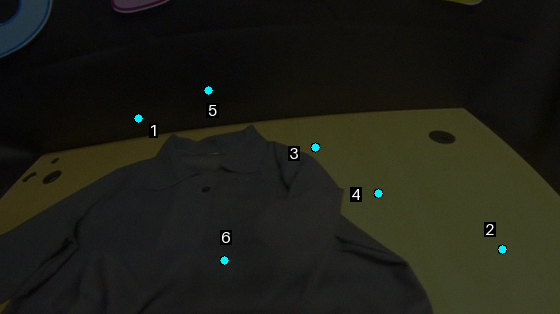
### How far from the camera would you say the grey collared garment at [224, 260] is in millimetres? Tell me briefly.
Approximately 323 millimetres.

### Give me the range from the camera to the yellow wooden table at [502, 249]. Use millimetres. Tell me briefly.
Somewhere near 307 millimetres.

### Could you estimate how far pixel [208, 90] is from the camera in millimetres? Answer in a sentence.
That's 598 millimetres.

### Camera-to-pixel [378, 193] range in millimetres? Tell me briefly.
Roughly 436 millimetres from the viewpoint.

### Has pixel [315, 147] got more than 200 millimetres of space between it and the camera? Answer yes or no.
Yes.

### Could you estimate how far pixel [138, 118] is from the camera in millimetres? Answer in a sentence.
That's 628 millimetres.

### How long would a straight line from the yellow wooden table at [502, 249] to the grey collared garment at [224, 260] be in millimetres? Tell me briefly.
Around 341 millimetres, point to point.

